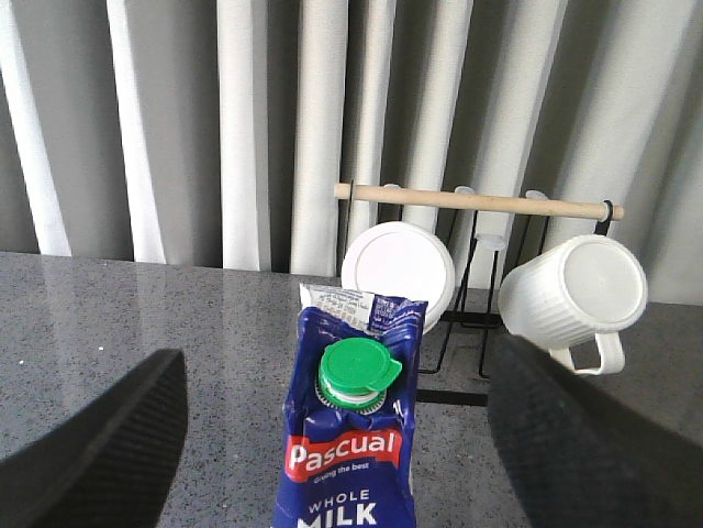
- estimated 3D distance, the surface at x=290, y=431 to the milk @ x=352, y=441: 2.7 cm
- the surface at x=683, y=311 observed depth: 66.1 cm
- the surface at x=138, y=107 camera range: 56.6 cm
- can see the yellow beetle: No
